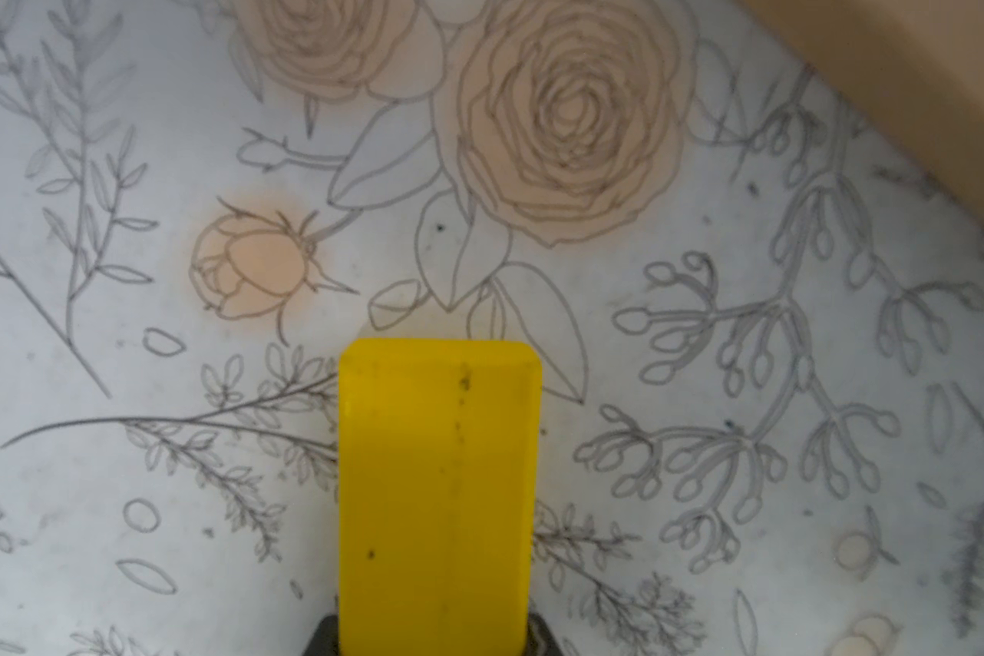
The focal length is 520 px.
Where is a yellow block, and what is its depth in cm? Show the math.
Position in the image: (440, 404)
Opposite edges: (339, 574), (528, 575)
Span in the image = sqrt((528 - 339)^2 + (575 - 574)^2) = 189 px
True span: about 2.8 cm
Depth = focal length * true span / span in the image = 520 * 2.8 / 189 = 7.7 cm
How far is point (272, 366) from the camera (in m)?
0.088
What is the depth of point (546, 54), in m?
0.079
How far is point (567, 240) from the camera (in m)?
0.084
